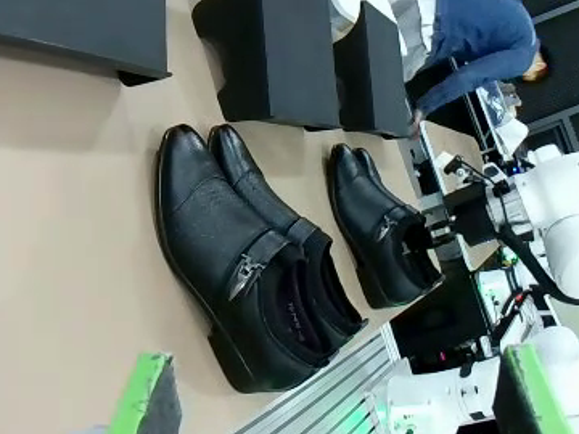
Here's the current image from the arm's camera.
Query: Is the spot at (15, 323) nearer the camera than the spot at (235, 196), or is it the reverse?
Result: The spot at (15, 323).
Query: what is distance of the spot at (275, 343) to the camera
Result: 50.9 cm.
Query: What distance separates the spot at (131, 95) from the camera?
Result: 55.6 cm.
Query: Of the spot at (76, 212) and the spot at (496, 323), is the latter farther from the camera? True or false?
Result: True.
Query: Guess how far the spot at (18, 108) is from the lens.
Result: 42.7 cm.
